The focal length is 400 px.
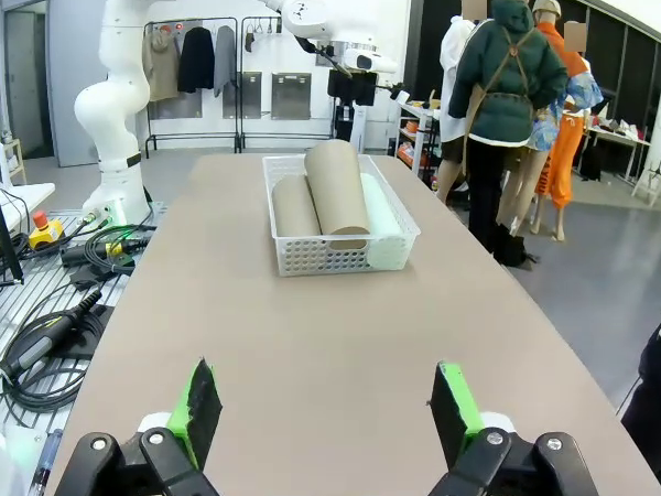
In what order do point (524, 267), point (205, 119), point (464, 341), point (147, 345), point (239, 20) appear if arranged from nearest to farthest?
point (147, 345)
point (464, 341)
point (524, 267)
point (239, 20)
point (205, 119)

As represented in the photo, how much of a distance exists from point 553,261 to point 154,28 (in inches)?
157.95

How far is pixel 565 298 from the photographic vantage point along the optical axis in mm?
2107

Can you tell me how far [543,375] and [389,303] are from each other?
0.729 feet

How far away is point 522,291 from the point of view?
56.9 cm

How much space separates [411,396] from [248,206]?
1.708 ft

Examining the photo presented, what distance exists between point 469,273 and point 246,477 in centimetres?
45.4

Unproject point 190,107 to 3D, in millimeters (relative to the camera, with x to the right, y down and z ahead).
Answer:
(-1442, -1453, 3779)

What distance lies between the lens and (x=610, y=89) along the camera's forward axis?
4.106 meters

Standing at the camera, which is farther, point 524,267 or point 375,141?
point 375,141

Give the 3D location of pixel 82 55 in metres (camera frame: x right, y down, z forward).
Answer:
(-2.411, -1.891, 3.048)

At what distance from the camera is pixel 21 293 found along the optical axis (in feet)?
2.261

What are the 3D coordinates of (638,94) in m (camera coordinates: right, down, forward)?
(4.333, -2.199, 4.134)

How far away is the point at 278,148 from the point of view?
164.93 inches

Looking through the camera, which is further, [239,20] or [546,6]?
[239,20]

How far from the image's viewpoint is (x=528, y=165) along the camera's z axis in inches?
83.89

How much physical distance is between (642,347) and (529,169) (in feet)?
4.095

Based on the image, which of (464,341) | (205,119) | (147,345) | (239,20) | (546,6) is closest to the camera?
(147,345)

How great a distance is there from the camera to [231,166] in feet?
3.288

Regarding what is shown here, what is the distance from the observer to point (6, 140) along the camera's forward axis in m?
2.421

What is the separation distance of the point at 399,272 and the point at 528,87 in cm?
169.8

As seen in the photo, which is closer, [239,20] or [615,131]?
[239,20]

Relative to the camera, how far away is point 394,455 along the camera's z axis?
0.324 m
